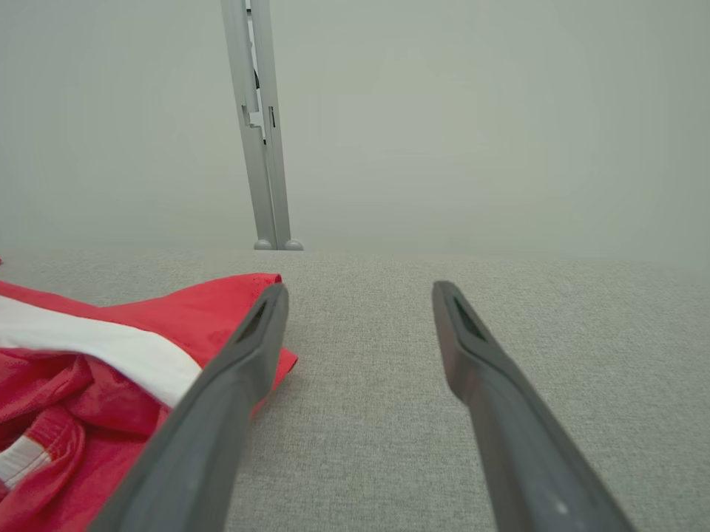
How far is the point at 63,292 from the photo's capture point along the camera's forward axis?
0.354 m

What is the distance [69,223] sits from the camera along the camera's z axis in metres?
0.792

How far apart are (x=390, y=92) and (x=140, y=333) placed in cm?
57.0

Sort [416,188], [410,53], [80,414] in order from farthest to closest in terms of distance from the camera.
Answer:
[416,188] > [410,53] > [80,414]

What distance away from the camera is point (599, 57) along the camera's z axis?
57.4 centimetres

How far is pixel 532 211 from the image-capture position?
0.702 metres

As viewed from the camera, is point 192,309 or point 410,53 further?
point 410,53

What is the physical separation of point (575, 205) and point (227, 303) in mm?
682

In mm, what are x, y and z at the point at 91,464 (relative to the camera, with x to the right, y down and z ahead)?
(-140, 105, 186)

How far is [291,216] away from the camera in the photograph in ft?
2.457

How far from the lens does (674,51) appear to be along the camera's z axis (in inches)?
21.98

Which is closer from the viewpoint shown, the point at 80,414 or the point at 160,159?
the point at 80,414

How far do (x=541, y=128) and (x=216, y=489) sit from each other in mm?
722

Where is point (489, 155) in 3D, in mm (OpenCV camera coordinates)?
(242, -199, 660)

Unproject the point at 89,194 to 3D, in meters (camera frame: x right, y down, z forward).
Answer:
(-0.566, -0.153, 0.755)

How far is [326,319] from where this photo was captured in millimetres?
313

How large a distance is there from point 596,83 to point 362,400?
65.3 cm

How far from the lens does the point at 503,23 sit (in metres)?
0.563

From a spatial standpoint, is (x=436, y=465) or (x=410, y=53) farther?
(x=410, y=53)

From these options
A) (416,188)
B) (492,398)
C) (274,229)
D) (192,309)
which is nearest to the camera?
(492,398)

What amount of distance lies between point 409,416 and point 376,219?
54.0 cm

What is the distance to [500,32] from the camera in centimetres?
56.9

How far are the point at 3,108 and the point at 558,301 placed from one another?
1.014 m
